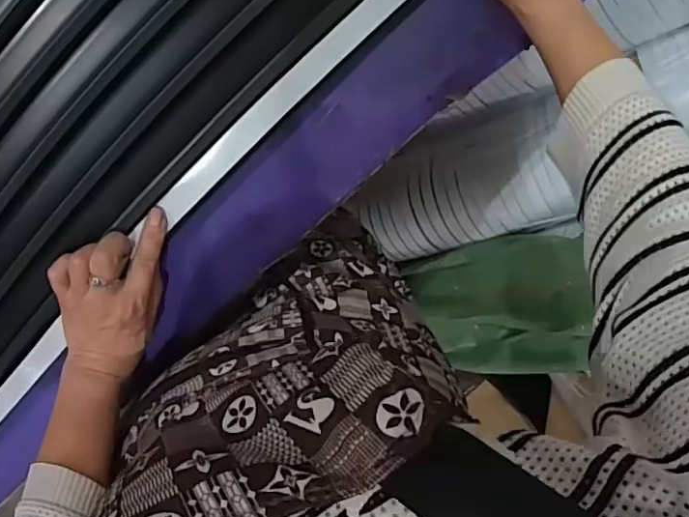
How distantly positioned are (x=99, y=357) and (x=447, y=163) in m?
0.64

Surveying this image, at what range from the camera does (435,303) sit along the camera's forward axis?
3.397ft

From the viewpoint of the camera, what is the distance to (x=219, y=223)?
45.1 cm

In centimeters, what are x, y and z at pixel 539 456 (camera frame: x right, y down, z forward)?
(8.0, 8.3, 22.8)

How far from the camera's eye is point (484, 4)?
41.6cm

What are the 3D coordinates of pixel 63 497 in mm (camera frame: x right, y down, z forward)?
(-182, 160, 337)

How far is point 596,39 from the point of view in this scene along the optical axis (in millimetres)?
352

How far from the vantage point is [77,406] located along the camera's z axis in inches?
15.35

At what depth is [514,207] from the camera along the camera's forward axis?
86.0 cm

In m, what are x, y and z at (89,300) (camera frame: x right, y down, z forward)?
(-0.181, 0.032, 0.397)

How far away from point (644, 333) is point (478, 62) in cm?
27.1

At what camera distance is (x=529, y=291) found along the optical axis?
926 mm

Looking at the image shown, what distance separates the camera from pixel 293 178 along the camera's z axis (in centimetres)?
45.0

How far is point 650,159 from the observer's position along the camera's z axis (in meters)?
0.30
